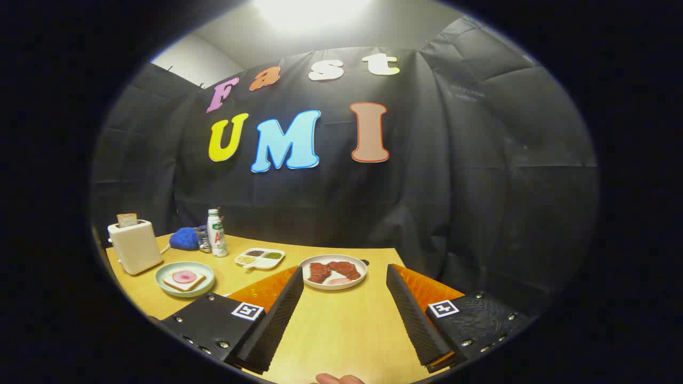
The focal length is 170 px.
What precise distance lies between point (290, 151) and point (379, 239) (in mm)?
577

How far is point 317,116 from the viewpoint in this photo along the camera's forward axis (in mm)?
671

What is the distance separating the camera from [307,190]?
70.3 cm

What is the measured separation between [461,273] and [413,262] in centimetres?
22.1

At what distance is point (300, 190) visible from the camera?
0.71 meters

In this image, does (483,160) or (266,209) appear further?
(266,209)

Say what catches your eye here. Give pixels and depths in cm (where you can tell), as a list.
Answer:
- bottle [215, 232]: 48.5 cm
- wooden table [330, 330]
- toaster [134, 246]

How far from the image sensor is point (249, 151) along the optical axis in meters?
0.74

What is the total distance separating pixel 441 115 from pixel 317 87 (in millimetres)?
594

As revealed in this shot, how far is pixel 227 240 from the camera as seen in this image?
688mm

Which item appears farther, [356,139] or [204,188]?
[204,188]

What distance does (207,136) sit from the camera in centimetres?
77.4

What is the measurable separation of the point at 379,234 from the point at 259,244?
0.53 meters

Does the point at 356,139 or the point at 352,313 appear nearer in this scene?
the point at 352,313

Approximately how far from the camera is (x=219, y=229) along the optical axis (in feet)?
1.64

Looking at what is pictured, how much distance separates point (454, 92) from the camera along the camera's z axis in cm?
53.8

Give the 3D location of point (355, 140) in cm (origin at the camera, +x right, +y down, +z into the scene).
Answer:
(3.5, -27.2, 66.9)

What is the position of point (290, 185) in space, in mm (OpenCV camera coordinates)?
(-236, -62, 709)
